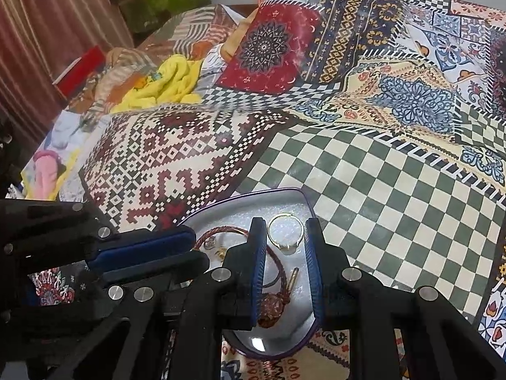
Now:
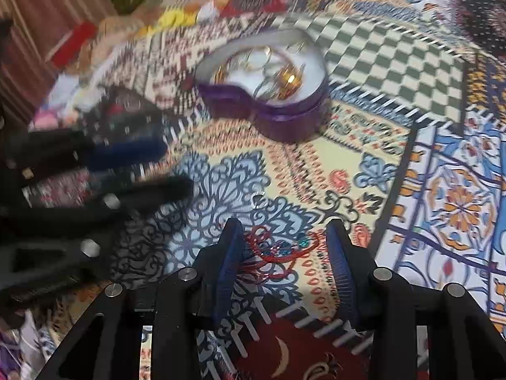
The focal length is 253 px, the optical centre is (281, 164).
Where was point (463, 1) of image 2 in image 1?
[500, 62]
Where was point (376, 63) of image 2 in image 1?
[398, 230]
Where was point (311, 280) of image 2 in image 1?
out of view
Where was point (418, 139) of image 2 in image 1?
hidden
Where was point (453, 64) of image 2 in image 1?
[493, 217]
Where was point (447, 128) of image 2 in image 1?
hidden
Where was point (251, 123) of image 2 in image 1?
hidden
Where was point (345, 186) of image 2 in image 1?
out of view
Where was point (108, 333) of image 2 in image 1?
on the gripper
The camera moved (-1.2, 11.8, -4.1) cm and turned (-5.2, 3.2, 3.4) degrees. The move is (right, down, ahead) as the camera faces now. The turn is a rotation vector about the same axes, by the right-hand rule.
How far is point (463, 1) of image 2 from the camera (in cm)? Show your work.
Same point in image 1: (500, 62)
Lens distortion: too large to triangulate
Estimated depth ≈ 37.3 cm
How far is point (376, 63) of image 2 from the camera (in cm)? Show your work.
Same point in image 1: (398, 230)
Lens distortion: too large to triangulate
Estimated depth ≈ 20.5 cm
